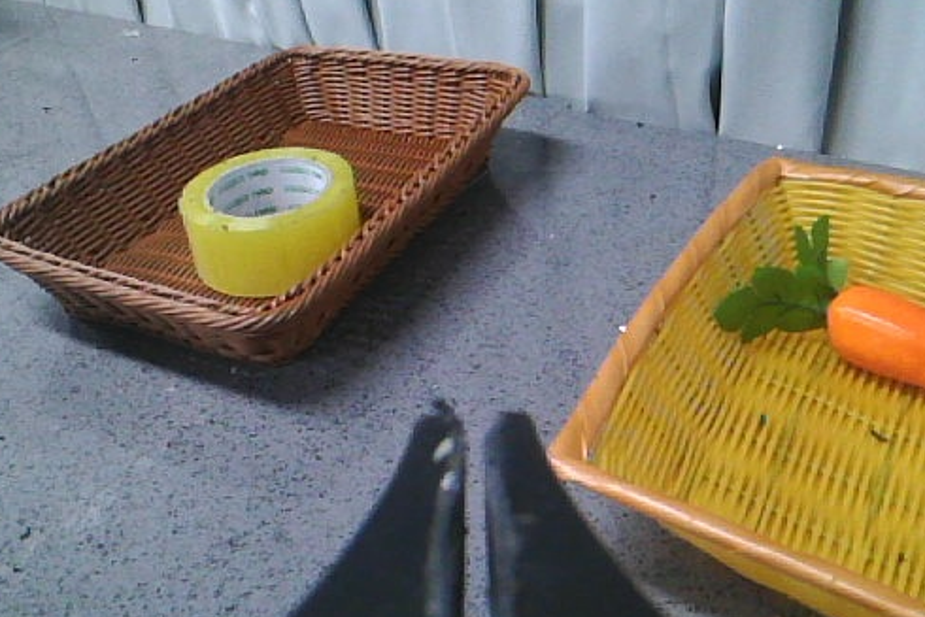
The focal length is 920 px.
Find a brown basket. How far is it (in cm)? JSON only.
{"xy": [414, 121], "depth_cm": 75.0}
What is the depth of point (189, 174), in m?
0.701
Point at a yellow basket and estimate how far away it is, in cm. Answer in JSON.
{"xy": [893, 504], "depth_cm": 40.2}
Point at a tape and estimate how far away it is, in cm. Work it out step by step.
Location: (301, 210)
Edges: (191, 244), (356, 197)
Size in the image = sqrt((356 - 191)^2 + (244 - 197)^2) = 172 px
Physical size: about 10.6 cm
Depth = focal length * physical size / size in the image = 920 * 10.6 / 172 = 56.7 cm
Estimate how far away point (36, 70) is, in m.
0.994
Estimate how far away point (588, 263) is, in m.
0.597
